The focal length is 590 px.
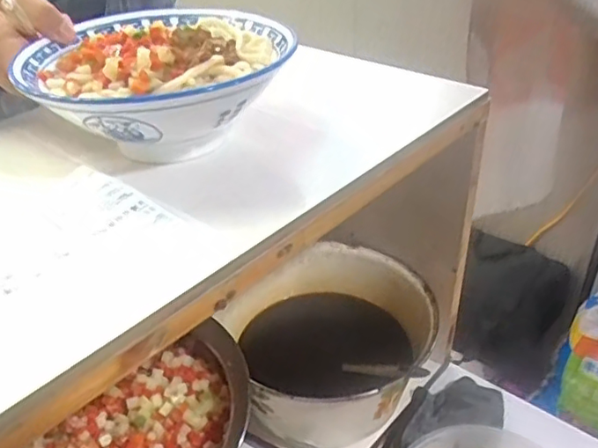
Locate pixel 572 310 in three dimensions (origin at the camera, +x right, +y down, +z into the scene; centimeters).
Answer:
(75.2, 23.7, 160.2)

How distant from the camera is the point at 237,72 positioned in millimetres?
401

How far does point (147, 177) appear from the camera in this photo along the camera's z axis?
417mm

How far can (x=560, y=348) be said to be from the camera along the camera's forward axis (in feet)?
5.249

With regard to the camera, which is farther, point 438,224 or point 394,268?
point 394,268

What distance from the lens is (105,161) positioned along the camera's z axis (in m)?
0.438

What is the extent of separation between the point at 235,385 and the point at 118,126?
250mm

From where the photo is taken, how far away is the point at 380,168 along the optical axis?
0.425 metres

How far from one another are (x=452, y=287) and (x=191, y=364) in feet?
0.925

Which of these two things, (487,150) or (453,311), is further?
(487,150)

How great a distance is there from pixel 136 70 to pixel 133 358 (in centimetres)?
19.4

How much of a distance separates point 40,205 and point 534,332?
149.0cm

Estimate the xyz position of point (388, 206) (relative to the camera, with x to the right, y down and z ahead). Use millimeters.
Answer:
(91, -18, 597)

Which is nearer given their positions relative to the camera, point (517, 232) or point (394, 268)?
point (394, 268)

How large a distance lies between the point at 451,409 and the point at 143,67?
48.2 centimetres

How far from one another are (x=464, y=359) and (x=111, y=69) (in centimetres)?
156.5

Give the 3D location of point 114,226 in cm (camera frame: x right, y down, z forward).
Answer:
(-11.5, 0.2, 36.9)

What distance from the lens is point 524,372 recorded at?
1671 mm

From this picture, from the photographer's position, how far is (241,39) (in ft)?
1.557

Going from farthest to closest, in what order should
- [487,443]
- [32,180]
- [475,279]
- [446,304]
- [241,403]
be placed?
[475,279] → [446,304] → [487,443] → [241,403] → [32,180]

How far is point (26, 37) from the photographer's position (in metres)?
0.452

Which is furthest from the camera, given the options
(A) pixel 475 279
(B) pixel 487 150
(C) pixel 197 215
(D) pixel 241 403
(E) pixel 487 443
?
(A) pixel 475 279

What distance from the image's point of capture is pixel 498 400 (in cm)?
66.1
